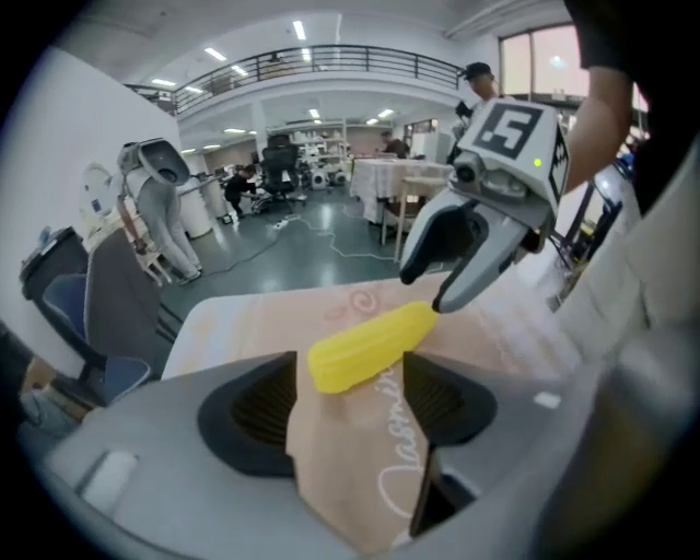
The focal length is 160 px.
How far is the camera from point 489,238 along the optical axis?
0.340 feet

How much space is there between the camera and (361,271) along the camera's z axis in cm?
132.8

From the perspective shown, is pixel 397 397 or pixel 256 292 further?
pixel 256 292

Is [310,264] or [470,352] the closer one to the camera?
[470,352]

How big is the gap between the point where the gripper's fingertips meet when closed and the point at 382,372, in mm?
78

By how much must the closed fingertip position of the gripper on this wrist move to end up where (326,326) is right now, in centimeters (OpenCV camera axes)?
(-3.7, 1.5, 9.4)

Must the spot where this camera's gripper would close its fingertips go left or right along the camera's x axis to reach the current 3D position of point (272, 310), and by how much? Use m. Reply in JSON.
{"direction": "left", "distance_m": 0.119}

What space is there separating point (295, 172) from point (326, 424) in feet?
9.195

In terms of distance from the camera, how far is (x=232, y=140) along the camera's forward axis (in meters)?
4.635

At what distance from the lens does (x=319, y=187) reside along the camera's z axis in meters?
3.513

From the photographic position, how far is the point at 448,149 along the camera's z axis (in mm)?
3152

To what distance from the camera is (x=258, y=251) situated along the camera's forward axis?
1593 mm

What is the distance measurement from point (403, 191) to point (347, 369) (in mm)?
1208

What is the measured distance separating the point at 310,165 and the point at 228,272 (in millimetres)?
3767

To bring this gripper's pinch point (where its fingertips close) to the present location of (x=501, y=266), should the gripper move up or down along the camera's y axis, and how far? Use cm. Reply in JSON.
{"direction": "up", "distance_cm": 5.8}

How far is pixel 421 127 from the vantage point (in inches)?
137.27

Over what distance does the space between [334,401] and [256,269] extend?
4.875 feet

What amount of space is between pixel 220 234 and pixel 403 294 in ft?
8.787

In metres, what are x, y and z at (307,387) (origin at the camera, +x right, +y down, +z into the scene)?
(-0.043, 0.120, 0.148)

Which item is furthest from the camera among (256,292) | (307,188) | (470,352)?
(307,188)

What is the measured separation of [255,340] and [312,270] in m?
1.181

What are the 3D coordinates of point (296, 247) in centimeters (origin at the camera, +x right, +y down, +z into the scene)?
(-52.7, -25.6, 162.0)

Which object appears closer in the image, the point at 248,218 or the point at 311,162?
the point at 248,218

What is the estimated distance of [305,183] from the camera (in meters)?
3.555

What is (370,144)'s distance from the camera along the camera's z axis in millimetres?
5047

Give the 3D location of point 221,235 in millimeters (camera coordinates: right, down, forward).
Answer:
(-1802, -527, 1964)

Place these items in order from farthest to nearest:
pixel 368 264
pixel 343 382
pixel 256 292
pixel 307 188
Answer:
pixel 307 188, pixel 368 264, pixel 256 292, pixel 343 382
